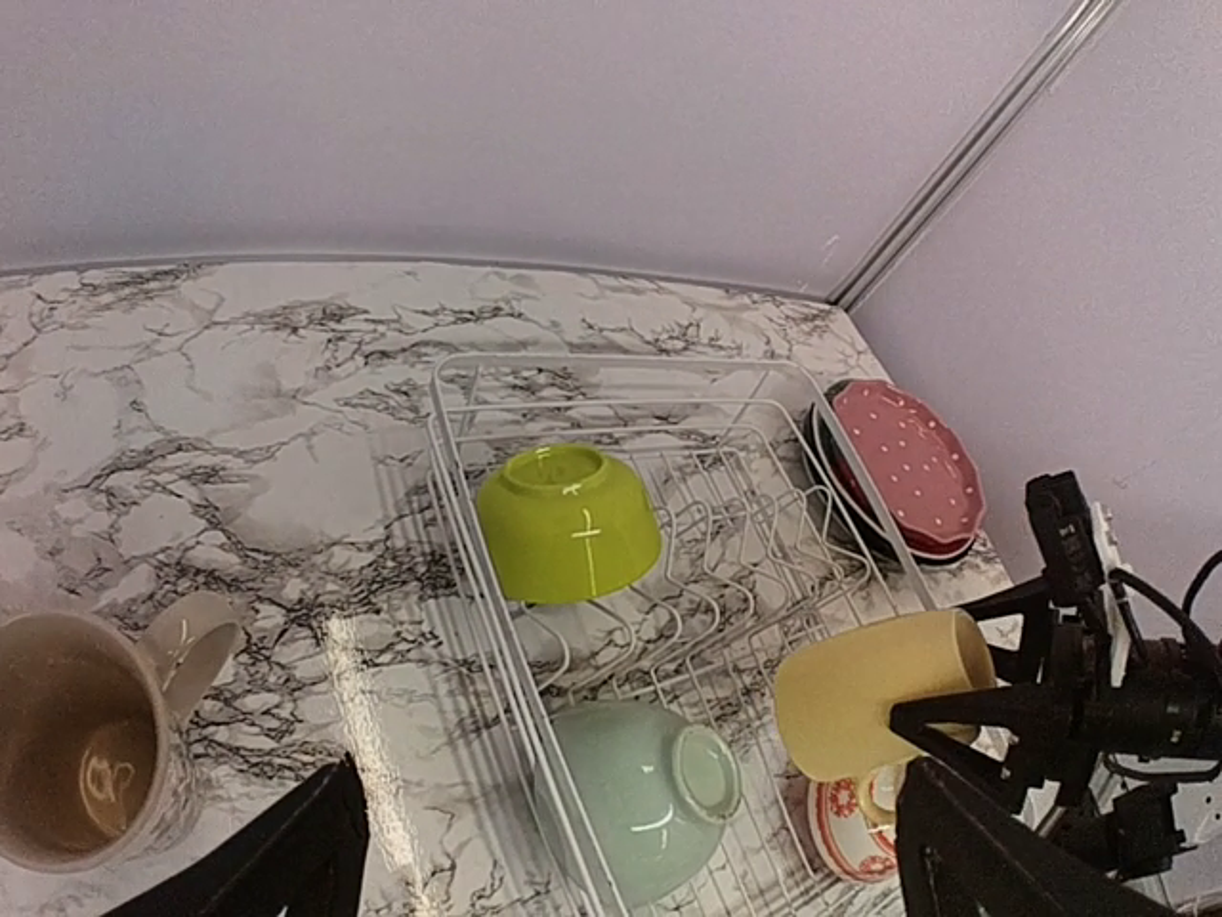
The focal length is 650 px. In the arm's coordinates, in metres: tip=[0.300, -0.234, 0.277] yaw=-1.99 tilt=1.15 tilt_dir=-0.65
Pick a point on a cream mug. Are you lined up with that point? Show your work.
Cream mug: pixel (96, 705)
Spot straight below the gripper: (401, 858)
Offset right in the picture ~ -0.165 m
Offset up in the picture ~ 0.035 m
Picture right, in the arm's axes = (cos(yaw), sin(yaw)) = (cos(-1.99), sin(-1.99)) = (-0.407, -0.913)
Picture up, in the arm's axes = (-sin(yaw), cos(yaw)) = (0.913, -0.407)
Move = offset right * picture right + offset up * picture up = -0.165 * (-0.407, -0.913) + 0.035 * (0.913, -0.407) = (0.099, 0.136) m
Goal = tip + move = (0.300, -0.234) + (0.099, 0.136) = (0.399, -0.098) m
Length of the move = sqrt(0.099**2 + 0.136**2) = 0.168 m
Lined up (within 0.02 m)? 0.168 >= 0.02, so no
